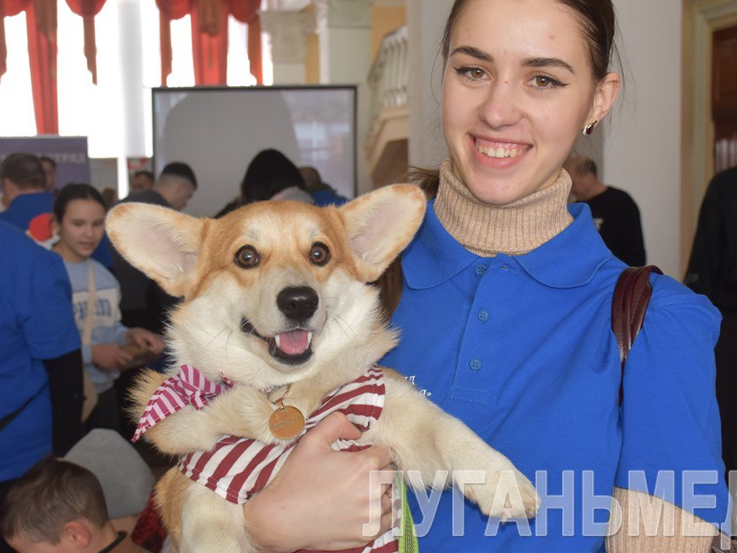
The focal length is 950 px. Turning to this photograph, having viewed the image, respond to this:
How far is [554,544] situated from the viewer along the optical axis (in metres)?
1.34

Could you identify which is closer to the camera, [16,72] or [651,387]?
[651,387]

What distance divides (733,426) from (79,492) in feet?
10.5

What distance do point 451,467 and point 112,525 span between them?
1997 mm

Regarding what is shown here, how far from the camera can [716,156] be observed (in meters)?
10.4

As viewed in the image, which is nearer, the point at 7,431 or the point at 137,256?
the point at 137,256

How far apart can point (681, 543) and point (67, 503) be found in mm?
2084

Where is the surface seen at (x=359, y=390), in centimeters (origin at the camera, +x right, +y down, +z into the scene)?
(-1, 18, 154)

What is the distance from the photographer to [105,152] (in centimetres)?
1910

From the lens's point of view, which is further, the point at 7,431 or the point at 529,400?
the point at 7,431

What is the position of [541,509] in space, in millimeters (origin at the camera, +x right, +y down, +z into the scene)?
(249, 334, 1349)

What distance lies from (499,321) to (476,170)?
0.24 m

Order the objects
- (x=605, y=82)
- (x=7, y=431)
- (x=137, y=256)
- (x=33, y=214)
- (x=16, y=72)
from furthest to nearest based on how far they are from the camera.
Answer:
(x=16, y=72) > (x=33, y=214) > (x=7, y=431) > (x=137, y=256) > (x=605, y=82)

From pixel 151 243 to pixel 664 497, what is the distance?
3.54 ft

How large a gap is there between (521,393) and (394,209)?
0.42 meters

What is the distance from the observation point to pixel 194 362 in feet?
5.73

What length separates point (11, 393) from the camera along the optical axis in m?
3.27

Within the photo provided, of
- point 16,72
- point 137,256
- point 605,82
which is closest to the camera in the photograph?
point 605,82

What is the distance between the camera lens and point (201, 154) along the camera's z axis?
968 centimetres

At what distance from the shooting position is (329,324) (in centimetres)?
170

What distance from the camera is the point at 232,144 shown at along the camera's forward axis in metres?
9.74

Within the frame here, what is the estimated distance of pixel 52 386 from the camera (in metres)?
3.39

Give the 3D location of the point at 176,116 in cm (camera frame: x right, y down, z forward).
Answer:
(-196, -162, 977)
